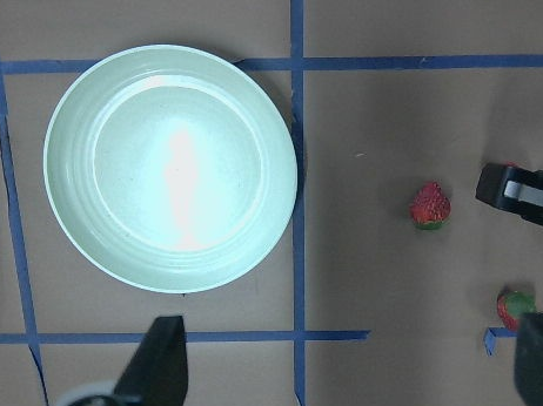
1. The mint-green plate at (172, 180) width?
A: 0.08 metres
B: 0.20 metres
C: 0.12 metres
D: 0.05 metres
B: 0.20 metres
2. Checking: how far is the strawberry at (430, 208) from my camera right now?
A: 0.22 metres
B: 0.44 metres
B: 0.44 metres
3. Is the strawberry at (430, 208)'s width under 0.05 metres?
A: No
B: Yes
B: Yes
